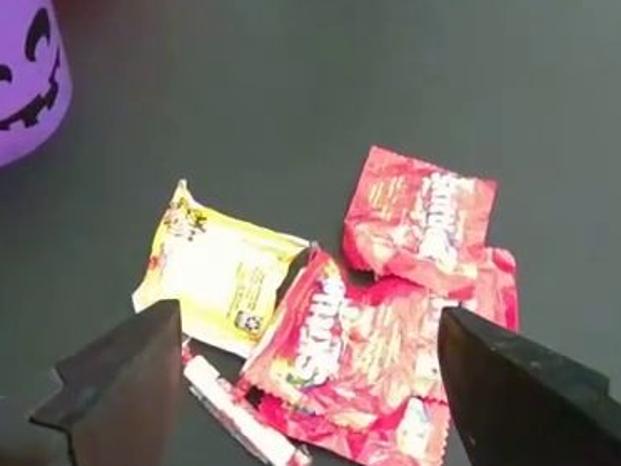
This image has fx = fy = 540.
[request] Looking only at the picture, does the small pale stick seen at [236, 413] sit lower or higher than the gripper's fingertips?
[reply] The small pale stick seen at [236, 413] is lower in the picture.
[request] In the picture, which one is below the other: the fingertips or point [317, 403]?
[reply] In the picture, point [317, 403] is below the fingertips.
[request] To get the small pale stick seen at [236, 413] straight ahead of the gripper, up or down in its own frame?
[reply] Move down.
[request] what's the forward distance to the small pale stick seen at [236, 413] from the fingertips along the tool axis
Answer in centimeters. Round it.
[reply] Roughly 10 cm ahead of the tips.
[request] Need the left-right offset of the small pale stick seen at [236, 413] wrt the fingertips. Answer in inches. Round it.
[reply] 1 in left, roughly.
